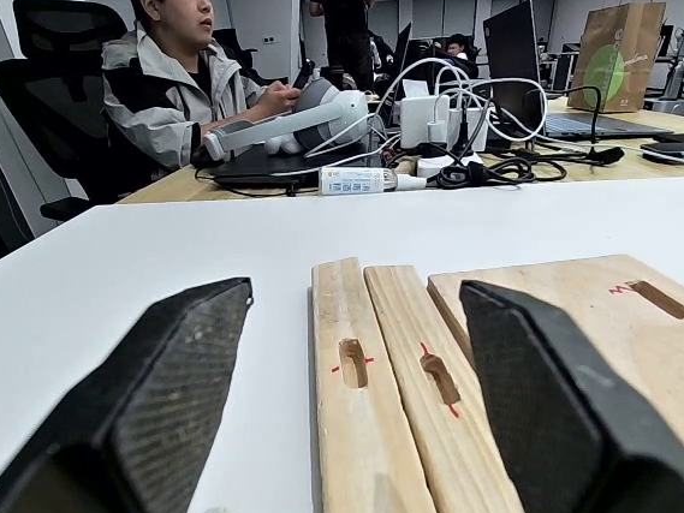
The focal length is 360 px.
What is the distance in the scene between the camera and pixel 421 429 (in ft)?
0.43

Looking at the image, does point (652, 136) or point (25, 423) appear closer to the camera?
point (25, 423)

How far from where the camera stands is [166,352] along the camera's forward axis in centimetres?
6.1

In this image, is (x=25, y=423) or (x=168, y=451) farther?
(x=25, y=423)

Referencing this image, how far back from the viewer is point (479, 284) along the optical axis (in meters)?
0.09

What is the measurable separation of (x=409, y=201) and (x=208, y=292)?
15.00 inches

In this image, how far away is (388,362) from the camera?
6.51 inches

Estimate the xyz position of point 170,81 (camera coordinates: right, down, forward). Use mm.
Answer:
(-420, -428, 945)

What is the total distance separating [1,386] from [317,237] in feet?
0.80

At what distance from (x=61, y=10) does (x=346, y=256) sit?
1228mm

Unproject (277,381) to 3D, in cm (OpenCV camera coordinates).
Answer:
(-3.4, 6.6, 18.9)

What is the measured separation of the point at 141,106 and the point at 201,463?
1.02 meters

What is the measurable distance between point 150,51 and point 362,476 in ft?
3.59

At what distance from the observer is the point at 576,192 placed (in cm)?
42.3

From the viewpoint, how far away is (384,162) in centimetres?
57.3

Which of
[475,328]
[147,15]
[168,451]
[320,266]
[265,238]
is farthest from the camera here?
[147,15]

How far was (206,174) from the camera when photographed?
0.66m

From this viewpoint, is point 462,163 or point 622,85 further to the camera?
point 622,85

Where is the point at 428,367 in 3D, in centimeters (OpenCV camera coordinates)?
(4.1, 5.2, 16.6)

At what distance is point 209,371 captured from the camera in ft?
0.24

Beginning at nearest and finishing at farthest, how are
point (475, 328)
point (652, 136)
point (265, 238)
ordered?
point (475, 328) → point (265, 238) → point (652, 136)

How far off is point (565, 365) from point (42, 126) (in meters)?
1.27

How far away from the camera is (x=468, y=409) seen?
13.8 centimetres
